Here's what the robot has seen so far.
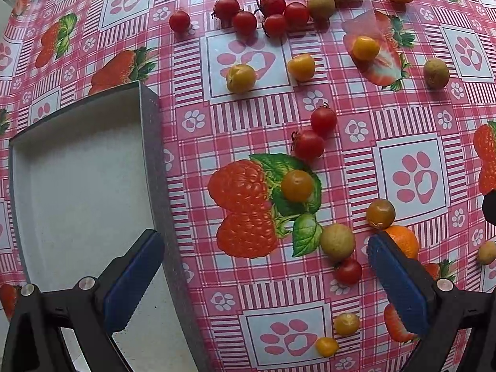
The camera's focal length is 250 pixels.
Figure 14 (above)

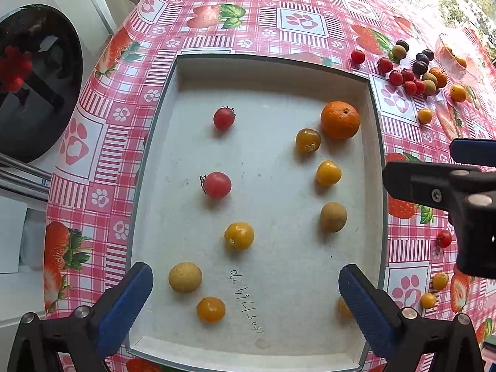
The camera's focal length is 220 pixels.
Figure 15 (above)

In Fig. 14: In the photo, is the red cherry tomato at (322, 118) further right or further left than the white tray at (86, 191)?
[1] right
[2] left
[1] right
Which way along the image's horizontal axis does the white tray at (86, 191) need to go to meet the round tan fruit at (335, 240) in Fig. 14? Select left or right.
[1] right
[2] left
[1] right
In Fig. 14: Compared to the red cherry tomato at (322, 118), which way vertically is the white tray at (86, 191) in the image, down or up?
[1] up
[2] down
[2] down
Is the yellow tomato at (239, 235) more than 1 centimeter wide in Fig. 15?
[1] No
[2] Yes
[2] Yes
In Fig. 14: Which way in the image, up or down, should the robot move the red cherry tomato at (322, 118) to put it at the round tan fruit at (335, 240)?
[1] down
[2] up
[1] down
